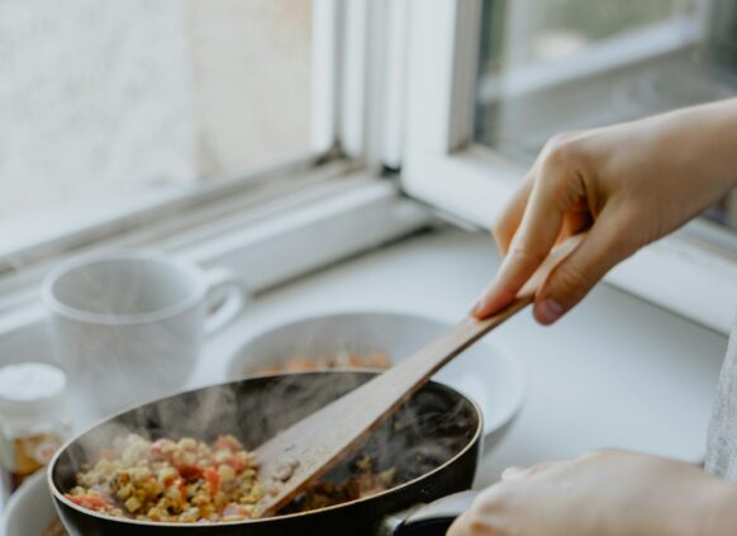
Which one is more in the foreground, the white bowl near (398, 345) or the black frying pan rim? Tell me briefly.
That's the black frying pan rim.
Find the depth of the wooden spatula near (370, 404). Use mm. Tell me briefly.
The wooden spatula near (370, 404) sits about 914 mm away.
The white ceramic mug less wide than 300 mm? Answer yes or no.
Yes.
What would a ruler say the white bowl near (398, 345) is, lengthwise? Use mm. Tell me briefly.
Around 177 mm long.
